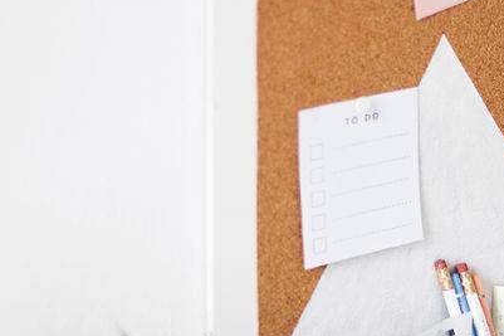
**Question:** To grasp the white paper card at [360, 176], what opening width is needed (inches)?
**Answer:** 2.9 in

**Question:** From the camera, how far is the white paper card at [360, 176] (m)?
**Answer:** 1.294 m

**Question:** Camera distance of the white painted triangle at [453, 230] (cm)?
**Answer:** 136.0 cm

